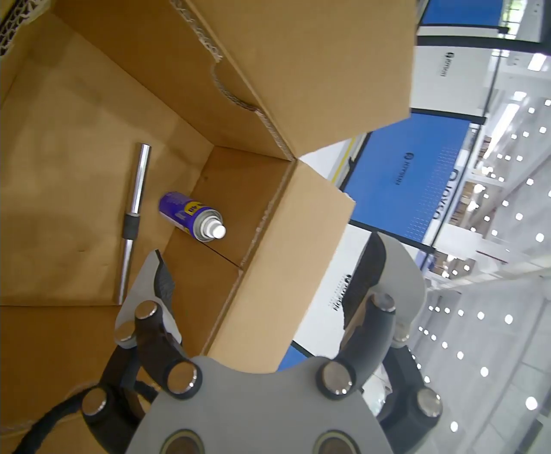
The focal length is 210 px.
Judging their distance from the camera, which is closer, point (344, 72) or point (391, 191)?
point (344, 72)

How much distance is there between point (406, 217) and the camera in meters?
2.077

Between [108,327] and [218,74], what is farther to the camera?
[108,327]

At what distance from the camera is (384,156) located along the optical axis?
7.595ft

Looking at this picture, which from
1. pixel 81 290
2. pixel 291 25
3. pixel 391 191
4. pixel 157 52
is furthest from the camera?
pixel 391 191

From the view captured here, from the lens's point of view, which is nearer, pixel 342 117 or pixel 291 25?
pixel 291 25

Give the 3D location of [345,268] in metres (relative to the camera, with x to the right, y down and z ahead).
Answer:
(0.878, 0.416, 2.228)

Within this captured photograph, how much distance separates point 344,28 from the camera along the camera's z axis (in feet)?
0.377

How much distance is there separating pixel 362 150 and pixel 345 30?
2.769 meters

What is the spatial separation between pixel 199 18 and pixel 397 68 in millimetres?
140

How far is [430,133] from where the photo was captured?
6.939 ft

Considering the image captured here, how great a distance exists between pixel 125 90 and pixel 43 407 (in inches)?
12.15

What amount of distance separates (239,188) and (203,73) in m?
0.148

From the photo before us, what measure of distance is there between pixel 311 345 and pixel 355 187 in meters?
1.824

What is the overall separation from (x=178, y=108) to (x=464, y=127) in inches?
117.28

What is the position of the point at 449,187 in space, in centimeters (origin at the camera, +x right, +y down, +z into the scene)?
(192.2, -46.4, 198.6)

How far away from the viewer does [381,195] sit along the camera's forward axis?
7.334ft

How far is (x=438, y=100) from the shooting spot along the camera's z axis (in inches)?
82.47

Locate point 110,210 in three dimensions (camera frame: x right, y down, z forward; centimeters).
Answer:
(-19.0, -2.7, 25.6)

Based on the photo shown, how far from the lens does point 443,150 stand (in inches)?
79.61

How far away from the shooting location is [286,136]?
226 mm

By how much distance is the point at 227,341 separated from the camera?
0.267 metres

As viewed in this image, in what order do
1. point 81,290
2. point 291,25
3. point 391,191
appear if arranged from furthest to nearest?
point 391,191 → point 81,290 → point 291,25
